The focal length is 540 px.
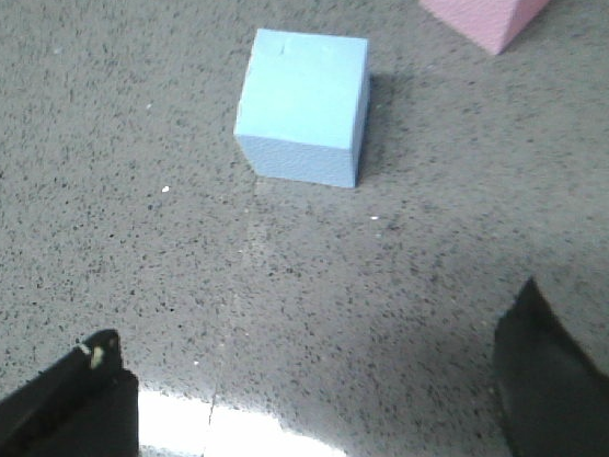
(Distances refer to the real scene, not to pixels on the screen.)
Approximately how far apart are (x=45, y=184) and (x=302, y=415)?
0.209m

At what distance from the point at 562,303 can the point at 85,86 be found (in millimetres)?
314

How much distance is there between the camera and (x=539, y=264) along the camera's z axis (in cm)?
29.1

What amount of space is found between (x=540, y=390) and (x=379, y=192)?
22.2cm

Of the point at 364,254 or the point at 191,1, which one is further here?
the point at 191,1

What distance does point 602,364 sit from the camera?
275mm

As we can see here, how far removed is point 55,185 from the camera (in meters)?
0.334

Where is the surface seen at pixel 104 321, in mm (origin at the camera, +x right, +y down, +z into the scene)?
(-114, 53, 309)

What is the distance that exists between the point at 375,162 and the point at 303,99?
6.9cm

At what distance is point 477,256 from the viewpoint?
0.969 feet

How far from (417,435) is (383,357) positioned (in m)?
0.040

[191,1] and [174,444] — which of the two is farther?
[191,1]

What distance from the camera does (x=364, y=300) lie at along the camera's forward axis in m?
0.296

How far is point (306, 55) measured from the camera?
0.274 m

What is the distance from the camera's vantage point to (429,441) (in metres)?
0.274

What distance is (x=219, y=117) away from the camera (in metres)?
0.335

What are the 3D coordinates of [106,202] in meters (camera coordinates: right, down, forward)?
(-0.120, -0.016, 0.328)

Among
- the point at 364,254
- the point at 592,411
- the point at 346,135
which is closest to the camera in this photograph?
the point at 592,411

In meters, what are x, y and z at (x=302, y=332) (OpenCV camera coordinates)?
(-0.001, 0.057, 0.295)

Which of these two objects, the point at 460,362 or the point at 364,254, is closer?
the point at 460,362

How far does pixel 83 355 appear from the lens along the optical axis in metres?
0.100

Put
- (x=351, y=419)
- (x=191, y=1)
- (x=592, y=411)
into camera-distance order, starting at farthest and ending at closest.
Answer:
(x=191, y=1)
(x=351, y=419)
(x=592, y=411)

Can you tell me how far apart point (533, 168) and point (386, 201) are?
0.084 meters
